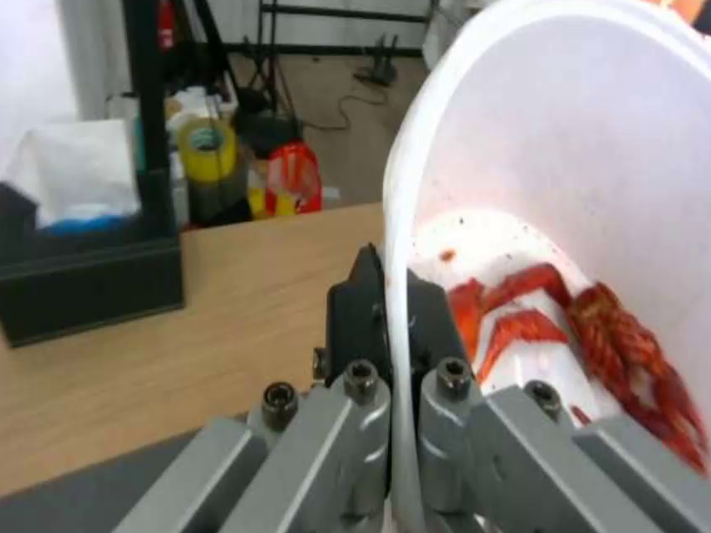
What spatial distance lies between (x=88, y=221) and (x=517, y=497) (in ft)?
1.86

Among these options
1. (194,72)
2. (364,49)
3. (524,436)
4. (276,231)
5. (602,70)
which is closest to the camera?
(524,436)

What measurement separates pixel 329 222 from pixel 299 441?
0.67 m

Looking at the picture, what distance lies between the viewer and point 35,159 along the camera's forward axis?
464mm

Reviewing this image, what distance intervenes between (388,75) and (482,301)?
9.678 feet

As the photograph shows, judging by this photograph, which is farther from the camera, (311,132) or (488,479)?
(311,132)

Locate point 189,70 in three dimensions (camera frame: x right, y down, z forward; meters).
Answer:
(-0.838, -0.745, 2.038)

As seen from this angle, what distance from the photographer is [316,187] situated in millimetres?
1577

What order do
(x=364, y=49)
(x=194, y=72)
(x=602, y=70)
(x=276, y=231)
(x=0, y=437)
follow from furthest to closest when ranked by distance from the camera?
(x=364, y=49), (x=194, y=72), (x=276, y=231), (x=0, y=437), (x=602, y=70)

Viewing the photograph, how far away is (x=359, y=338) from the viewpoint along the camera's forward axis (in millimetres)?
114

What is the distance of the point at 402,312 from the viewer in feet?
0.38

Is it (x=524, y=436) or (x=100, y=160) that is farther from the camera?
(x=100, y=160)

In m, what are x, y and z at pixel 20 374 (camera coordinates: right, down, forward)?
(-0.414, 0.101, 0.482)

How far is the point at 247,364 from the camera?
55.1 cm

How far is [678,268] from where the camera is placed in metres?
0.21

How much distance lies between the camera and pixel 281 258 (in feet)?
2.21

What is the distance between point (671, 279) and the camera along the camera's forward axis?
21.3 centimetres

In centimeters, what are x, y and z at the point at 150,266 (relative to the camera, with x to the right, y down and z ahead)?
(-26.1, 0.1, 50.9)

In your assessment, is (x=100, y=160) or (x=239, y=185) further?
(x=239, y=185)

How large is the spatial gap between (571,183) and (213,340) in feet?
1.57

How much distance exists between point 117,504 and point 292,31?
9.148ft

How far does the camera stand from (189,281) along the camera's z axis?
0.61m

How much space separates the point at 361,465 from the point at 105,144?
1.661 ft
